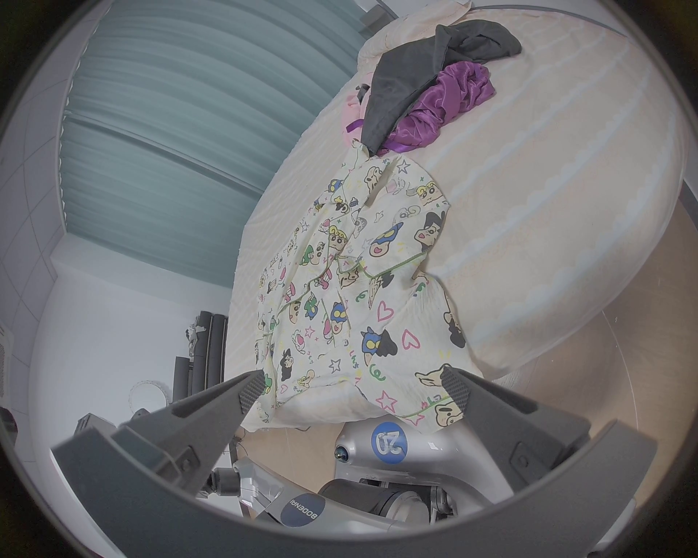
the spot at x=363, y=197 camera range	0.31 m.
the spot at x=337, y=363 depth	0.27 m.
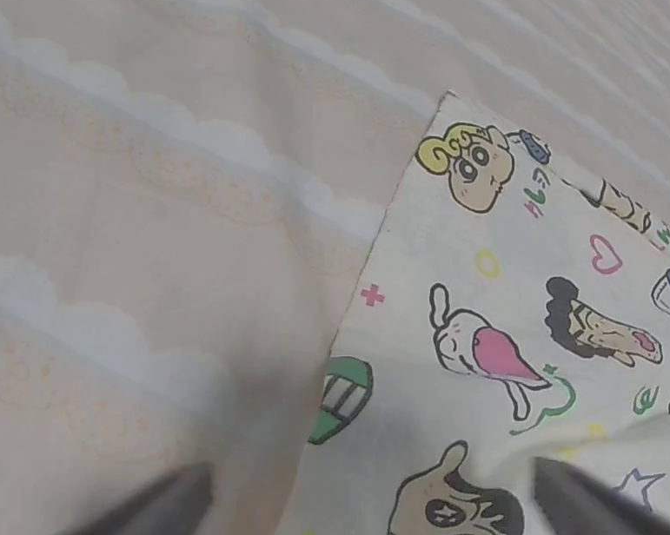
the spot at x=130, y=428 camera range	0.11 m.
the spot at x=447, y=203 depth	0.17 m.
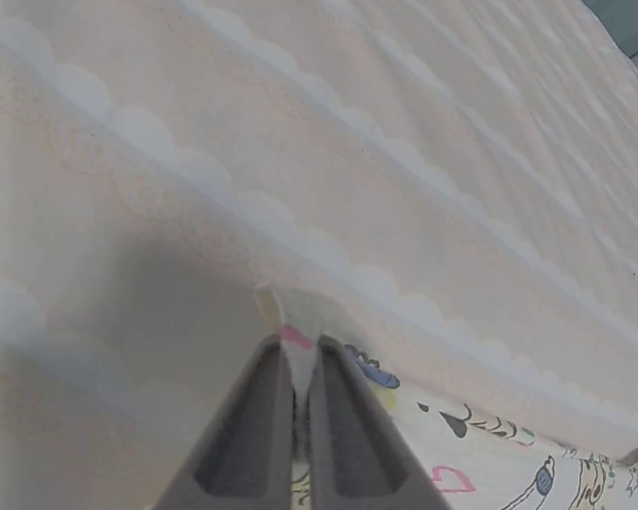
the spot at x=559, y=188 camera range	0.31 m.
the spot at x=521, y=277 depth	0.24 m.
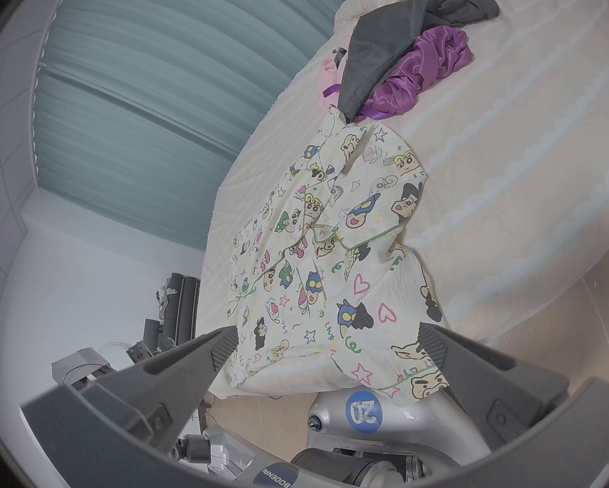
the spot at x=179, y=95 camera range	1.12 m.
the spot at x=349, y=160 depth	0.29 m.
